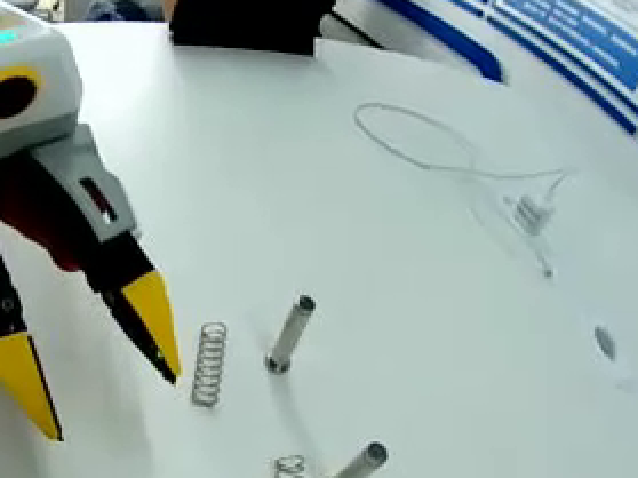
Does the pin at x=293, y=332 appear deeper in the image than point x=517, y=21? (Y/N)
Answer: N.
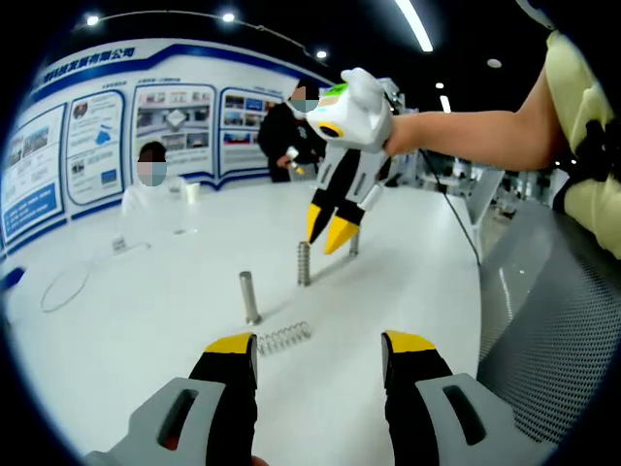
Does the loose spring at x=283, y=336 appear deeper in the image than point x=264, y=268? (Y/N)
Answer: N.
